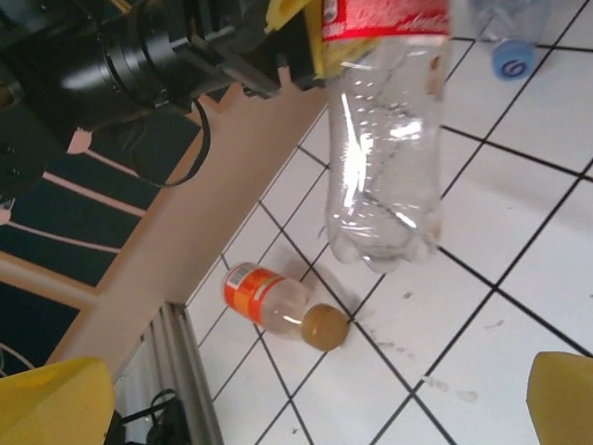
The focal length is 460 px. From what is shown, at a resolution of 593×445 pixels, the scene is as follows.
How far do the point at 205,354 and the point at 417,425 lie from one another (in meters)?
0.345

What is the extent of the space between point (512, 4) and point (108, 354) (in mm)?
768

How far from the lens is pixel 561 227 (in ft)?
1.020

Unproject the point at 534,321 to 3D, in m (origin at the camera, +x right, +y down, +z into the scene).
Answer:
(0.157, 0.066, 0.296)

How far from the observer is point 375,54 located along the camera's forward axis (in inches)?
8.16

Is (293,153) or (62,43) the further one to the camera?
(293,153)

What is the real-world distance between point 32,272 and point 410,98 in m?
0.660

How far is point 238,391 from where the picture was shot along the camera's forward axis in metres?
0.511

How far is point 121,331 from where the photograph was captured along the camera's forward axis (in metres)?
0.776

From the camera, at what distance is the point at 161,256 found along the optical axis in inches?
29.44

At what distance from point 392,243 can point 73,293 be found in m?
0.636

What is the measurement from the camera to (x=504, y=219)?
349 mm

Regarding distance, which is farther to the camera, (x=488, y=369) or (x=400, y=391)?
(x=400, y=391)

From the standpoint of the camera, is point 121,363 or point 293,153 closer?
point 293,153

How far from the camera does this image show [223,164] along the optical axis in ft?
2.372

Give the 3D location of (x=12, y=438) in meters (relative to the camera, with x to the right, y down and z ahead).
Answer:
(-0.041, 0.031, 0.066)

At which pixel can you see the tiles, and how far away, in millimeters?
(541, 219), 325 millimeters

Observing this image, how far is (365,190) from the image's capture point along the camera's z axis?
0.227m
